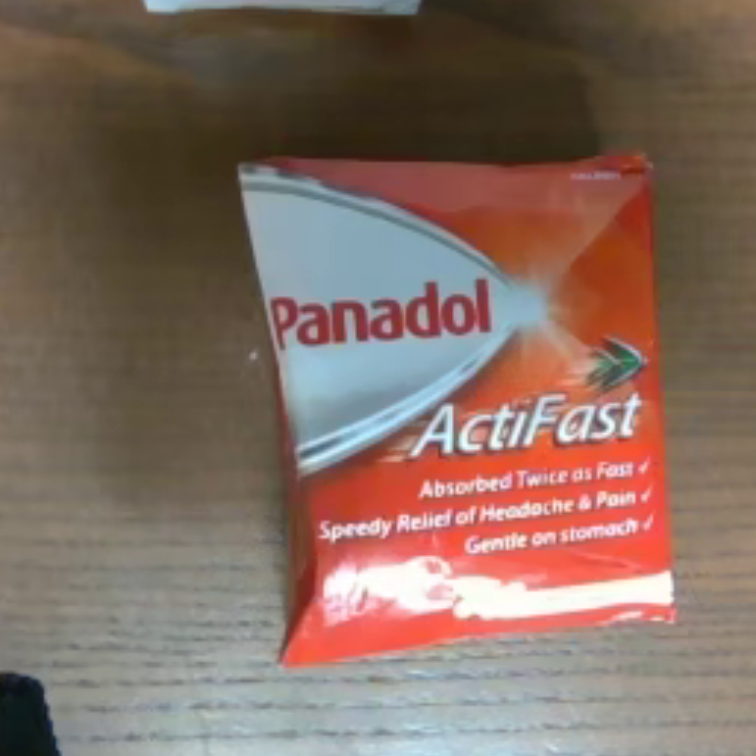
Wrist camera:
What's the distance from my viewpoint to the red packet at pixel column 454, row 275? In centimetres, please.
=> approx. 15.5 cm
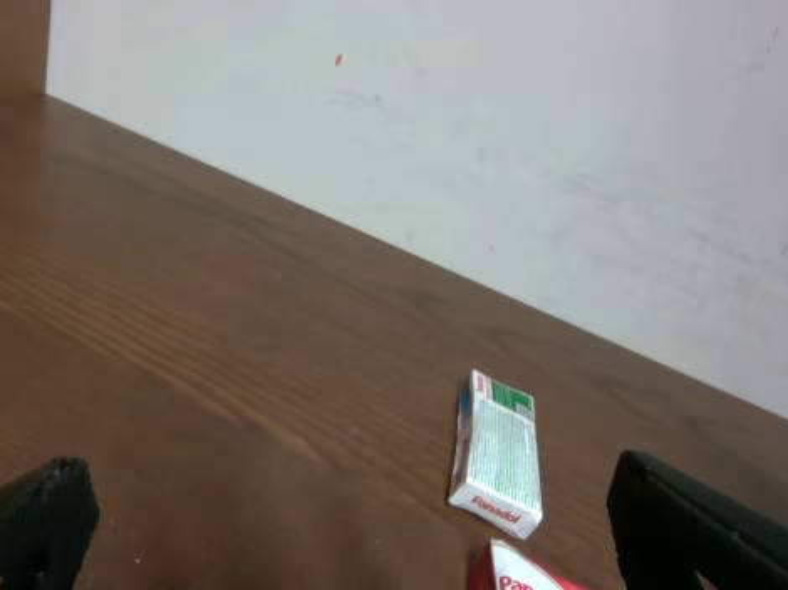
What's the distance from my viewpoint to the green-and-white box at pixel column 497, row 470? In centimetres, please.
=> approx. 32.4 cm
